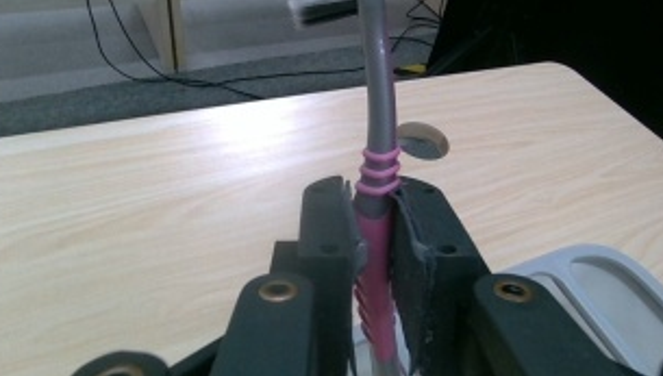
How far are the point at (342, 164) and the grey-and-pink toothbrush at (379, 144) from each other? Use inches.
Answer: 11.1 in
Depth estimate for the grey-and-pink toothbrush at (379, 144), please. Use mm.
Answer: 95 mm
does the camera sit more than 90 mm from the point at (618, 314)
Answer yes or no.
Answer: yes
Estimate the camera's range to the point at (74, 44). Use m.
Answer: 1.447 m
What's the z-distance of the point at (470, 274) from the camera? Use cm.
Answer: 7.8 cm
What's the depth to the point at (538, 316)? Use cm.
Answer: 6.6 cm
